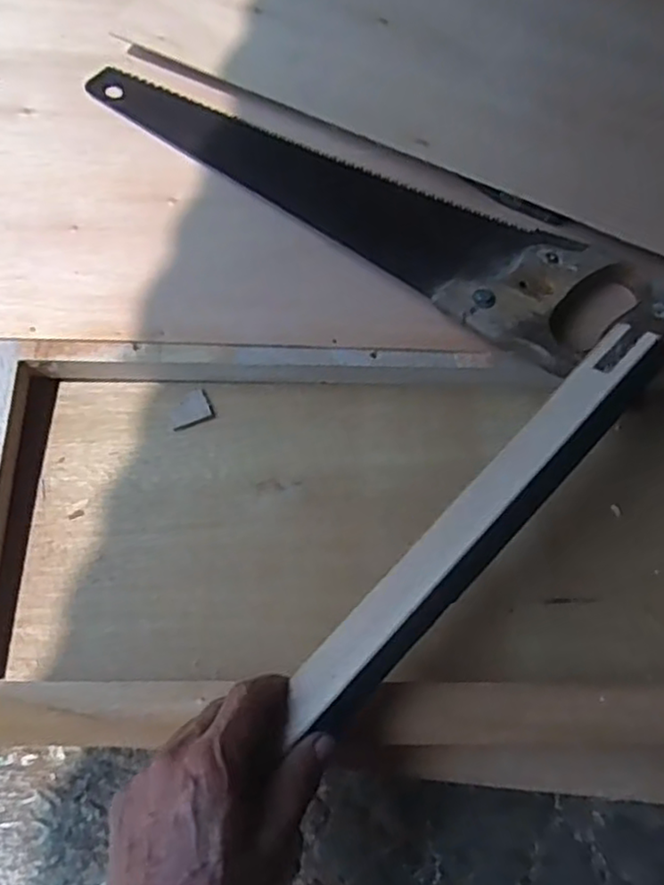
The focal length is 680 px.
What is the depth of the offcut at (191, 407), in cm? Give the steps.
Endpoints: (172, 427), (214, 411)
Real size ≈ 3.5 cm
Size in pixels = √((214 - 172)² + (427 - 411)²) = 45 px
Distance from the camera = focal length · real size / size in pixels = 680 · 3.5 / 45 = 52.9 cm
